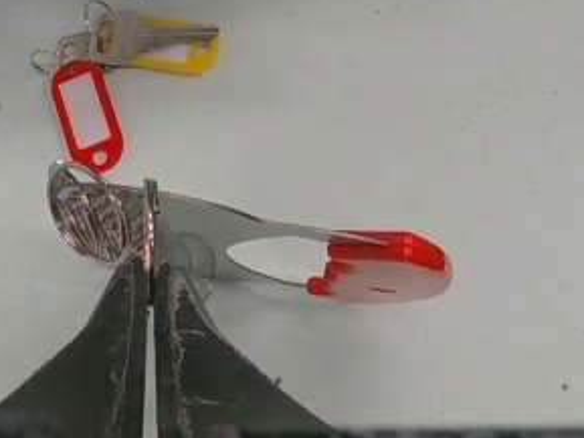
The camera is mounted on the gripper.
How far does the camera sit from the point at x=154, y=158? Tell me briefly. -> From where the picture was taken, the point at x=154, y=158 is about 0.300 metres away.
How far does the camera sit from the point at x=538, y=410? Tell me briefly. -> From where the picture was taken, the point at x=538, y=410 is about 0.268 metres away.
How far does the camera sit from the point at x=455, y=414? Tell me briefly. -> From where the picture was taken, the point at x=455, y=414 is about 0.269 metres away.
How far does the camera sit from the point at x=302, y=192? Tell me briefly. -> From where the picture was taken, the point at x=302, y=192 is about 0.291 metres away.
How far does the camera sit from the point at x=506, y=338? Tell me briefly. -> From where the picture was taken, the point at x=506, y=338 is about 0.274 metres away.
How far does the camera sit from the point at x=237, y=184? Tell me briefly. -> From where the picture was taken, the point at x=237, y=184 is about 0.294 metres away.
